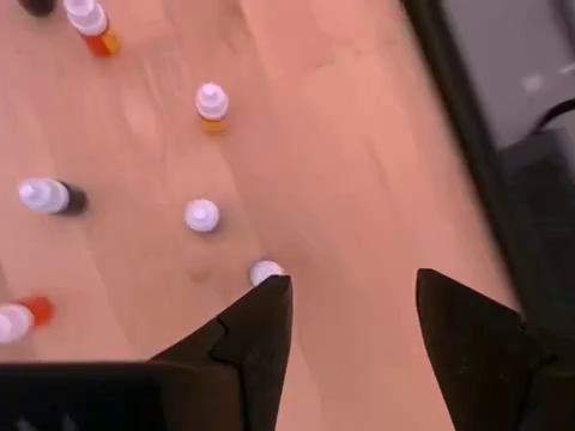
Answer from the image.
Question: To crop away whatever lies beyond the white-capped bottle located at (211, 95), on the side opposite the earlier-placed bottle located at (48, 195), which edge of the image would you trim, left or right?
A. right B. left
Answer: A

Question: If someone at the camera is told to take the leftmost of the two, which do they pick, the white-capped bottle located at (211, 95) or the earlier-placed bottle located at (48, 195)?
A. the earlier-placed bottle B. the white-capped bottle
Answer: A

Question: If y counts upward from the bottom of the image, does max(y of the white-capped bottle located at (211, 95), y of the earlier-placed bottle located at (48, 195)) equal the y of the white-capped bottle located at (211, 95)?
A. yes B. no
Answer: A

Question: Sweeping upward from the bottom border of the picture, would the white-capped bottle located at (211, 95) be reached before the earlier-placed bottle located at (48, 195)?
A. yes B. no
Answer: B

